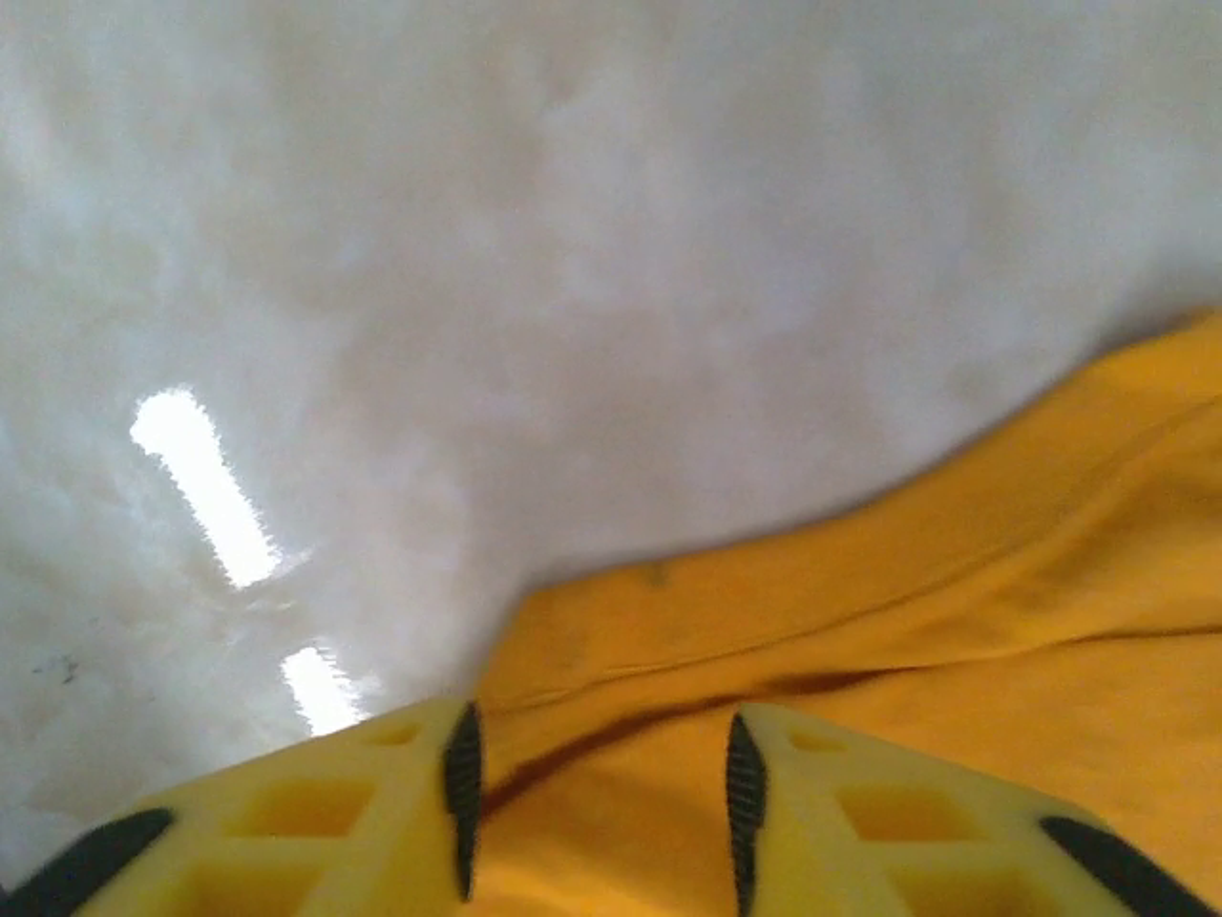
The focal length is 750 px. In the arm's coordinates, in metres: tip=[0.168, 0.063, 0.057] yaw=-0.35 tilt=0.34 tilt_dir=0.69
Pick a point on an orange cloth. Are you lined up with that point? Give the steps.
Orange cloth: pixel (1012, 619)
Going straight down, the gripper lands at: (558, 606)
Offset right in the picture ≈ 0.092 m
Offset up in the picture ≈ -0.006 m
Picture right, in the arm's axes = (cos(yaw), sin(yaw)) = (cos(-0.35), sin(-0.35)) = (0.939, -0.343)
Picture up, in the arm's axes = (-sin(yaw), cos(yaw)) = (0.343, 0.939)
Move = offset right × picture right + offset up × picture up = 0.092 × (0.939, -0.343) + (-0.006) × (0.343, 0.939) = (0.084, -0.037) m
Goal = tip + move = (0.168, 0.063) + (0.084, -0.037) = (0.252, 0.026) m
Length of the move = √(0.084² + (-0.037)²) = 0.092 m
Lined up (within 0.02 m)? 0.092 ≥ 0.02, so no
